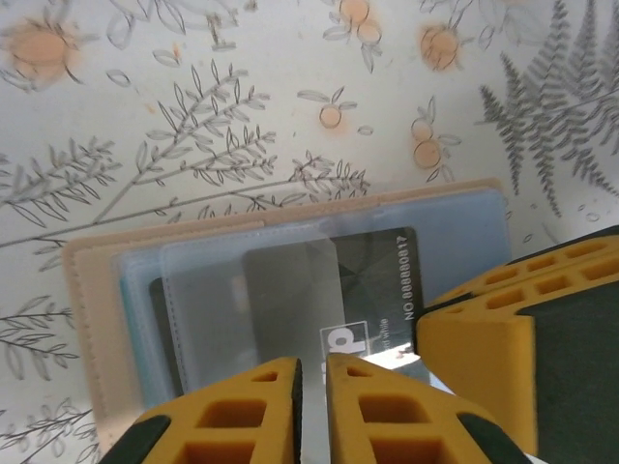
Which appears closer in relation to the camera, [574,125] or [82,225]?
[82,225]

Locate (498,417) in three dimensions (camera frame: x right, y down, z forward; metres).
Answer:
(0.048, 0.046, 0.094)

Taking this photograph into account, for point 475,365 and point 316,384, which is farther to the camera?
point 316,384

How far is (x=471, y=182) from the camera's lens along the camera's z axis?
159 mm

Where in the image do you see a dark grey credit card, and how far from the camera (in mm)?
(377, 272), 119 mm

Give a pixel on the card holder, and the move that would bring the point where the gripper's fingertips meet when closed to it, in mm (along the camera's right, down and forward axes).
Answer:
(87, 320), offset (-67, -9, 19)

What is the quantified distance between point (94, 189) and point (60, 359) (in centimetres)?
5.1

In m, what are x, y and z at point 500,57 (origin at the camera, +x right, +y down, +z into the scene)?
(0.085, -0.076, 0.164)

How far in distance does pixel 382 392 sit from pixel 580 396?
1.94 inches

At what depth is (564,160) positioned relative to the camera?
177 millimetres

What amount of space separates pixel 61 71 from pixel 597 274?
0.157m

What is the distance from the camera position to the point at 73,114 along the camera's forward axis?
111 millimetres

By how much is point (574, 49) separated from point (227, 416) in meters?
0.215

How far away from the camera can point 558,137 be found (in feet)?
0.575

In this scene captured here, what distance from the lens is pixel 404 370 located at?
0.123 m

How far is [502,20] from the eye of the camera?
164 mm

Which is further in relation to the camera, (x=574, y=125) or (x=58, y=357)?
(x=574, y=125)

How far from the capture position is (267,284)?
0.375ft

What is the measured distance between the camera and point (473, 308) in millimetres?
105
